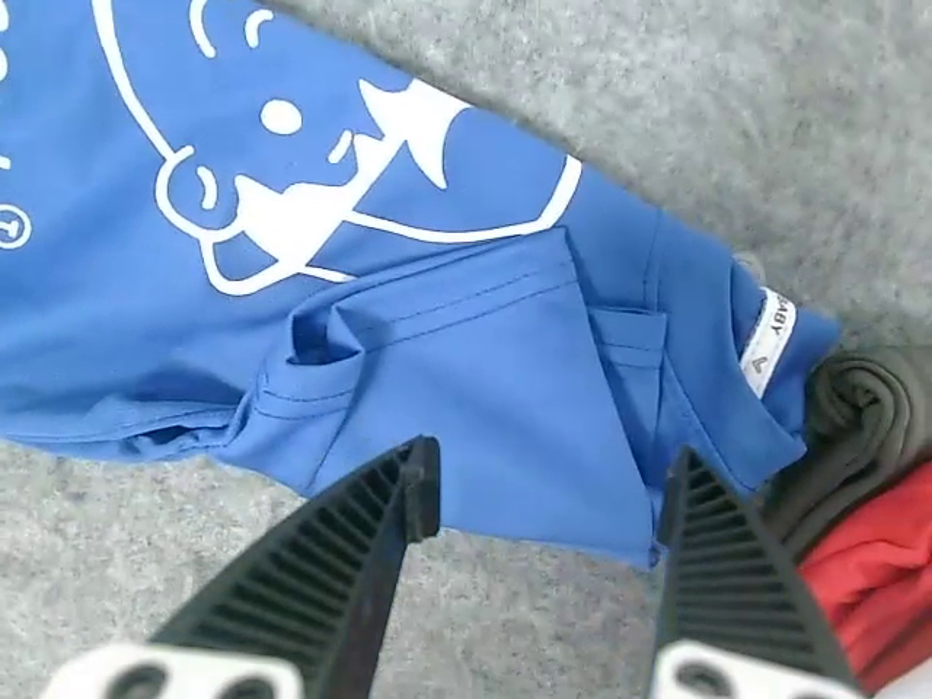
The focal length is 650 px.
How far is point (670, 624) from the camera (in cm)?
8.5
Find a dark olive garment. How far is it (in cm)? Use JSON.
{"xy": [859, 415], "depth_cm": 19.0}
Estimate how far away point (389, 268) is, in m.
0.205
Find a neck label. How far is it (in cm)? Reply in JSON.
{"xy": [768, 338], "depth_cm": 19.8}
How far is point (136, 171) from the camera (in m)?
0.194
